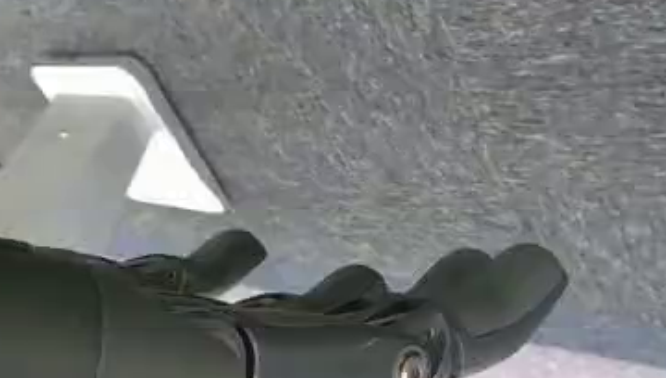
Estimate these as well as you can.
Say the depth of point (x=2, y=13). Give it in m. No need to be exact.
1.3 metres
Depth reading at point (x=398, y=228) (m)? No need to be exact.
1.2 metres
Does the camera see point (x=341, y=249) at a greater distance than point (x=419, y=204)? (Y/N)
Y
How much farther from the viewer is point (x=17, y=169) than point (x=661, y=251) (m)? No need to be exact.
0.3 metres
Please compute the straight-line distance between point (x=661, y=251) and point (x=178, y=165). Give it in m. No need to be exact.
0.7 metres
How far is point (x=178, y=165) from me, looking through this camera (m)? No need to be exact.
1.3 metres
Quick check: how far is point (x=341, y=249) from point (x=2, y=13) (m)? No need to be exact.
0.7 metres
